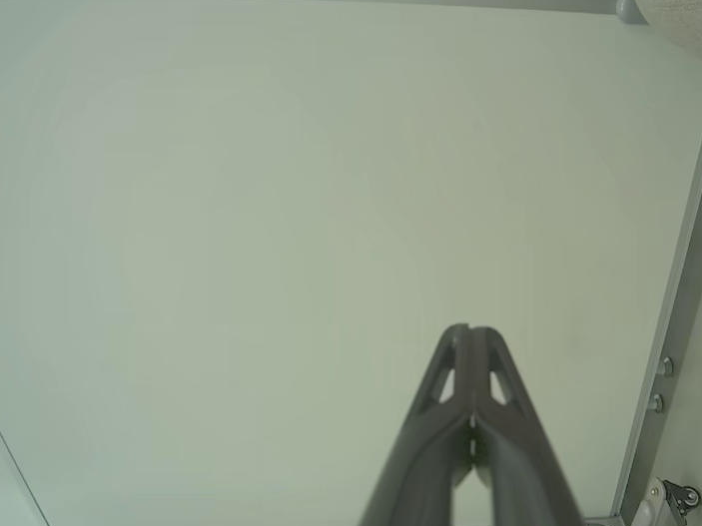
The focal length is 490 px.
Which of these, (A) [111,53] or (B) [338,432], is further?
(B) [338,432]

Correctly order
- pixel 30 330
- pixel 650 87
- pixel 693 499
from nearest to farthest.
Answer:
1. pixel 650 87
2. pixel 693 499
3. pixel 30 330

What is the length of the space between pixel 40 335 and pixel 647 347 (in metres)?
1.003

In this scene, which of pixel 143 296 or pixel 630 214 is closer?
pixel 630 214

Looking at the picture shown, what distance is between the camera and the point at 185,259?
799mm

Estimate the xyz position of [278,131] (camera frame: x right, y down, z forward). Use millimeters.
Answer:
(-93, -176, 706)

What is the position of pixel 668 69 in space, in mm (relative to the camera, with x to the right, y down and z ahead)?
(410, -257, 583)

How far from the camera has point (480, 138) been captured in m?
0.664

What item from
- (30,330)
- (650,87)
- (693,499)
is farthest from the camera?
(30,330)

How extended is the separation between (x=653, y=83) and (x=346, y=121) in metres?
0.412

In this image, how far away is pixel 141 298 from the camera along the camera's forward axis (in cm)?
83.3

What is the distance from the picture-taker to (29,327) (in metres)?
0.878

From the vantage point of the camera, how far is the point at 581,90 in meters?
0.615

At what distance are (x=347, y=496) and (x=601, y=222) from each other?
70.9cm

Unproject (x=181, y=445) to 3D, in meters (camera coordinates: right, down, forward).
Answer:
(-0.306, 0.337, 0.951)

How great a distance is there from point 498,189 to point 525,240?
0.297ft

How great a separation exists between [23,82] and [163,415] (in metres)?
0.549

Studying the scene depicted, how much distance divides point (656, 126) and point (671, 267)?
8.89 inches

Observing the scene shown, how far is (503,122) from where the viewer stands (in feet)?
2.132

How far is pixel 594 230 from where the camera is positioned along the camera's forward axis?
2.245 feet

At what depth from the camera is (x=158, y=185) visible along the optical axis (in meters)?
0.756

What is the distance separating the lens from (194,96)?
0.702 m

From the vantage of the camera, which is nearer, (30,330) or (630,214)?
(630,214)
